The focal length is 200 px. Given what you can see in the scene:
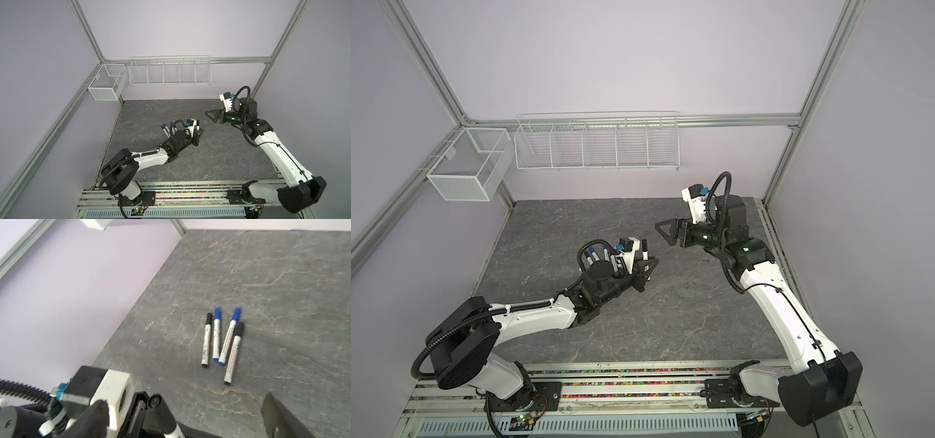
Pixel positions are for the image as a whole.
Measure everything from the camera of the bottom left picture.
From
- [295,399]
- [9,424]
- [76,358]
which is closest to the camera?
[9,424]

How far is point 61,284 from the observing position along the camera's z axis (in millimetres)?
667

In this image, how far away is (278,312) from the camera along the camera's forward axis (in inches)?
17.22

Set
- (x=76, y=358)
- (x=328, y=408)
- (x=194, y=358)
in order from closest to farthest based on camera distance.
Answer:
(x=328, y=408) → (x=194, y=358) → (x=76, y=358)

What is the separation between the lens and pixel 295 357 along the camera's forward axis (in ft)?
1.261

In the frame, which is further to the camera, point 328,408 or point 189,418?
point 189,418

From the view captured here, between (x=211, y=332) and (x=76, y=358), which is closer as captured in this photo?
(x=211, y=332)

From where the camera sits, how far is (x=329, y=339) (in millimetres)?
362

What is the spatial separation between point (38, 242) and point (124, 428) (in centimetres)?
61.4

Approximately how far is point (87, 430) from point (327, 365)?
0.401 m

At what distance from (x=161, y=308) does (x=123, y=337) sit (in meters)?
0.174

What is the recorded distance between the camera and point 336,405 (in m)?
0.325

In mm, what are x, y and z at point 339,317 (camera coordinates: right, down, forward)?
(310, -21, 364)

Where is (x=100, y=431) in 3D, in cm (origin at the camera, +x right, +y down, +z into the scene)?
(-3.1, 4.0, 9.5)

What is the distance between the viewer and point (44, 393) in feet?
0.637

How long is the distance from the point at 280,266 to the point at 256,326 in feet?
0.539

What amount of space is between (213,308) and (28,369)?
0.623 m

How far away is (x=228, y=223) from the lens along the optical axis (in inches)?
25.44

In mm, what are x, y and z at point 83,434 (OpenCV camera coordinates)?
(-33, 35, 81)

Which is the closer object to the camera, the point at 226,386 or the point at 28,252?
the point at 226,386

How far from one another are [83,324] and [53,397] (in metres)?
0.614

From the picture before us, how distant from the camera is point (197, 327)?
0.561 metres

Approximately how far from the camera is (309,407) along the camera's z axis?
34.5 cm
